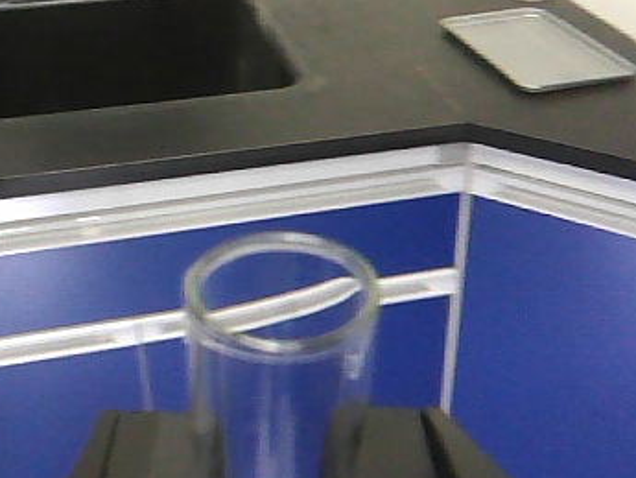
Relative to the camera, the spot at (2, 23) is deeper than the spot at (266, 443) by 1225 mm.
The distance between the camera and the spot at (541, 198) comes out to 1011 mm.
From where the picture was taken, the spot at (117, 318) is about 1016 mm away.
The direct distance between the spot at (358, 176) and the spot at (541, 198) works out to 199 mm.
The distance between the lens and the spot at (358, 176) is 1007 mm.
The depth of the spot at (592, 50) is 1129 mm.
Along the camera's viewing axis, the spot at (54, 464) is 1106 mm out.
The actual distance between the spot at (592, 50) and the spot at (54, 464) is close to 827 mm.
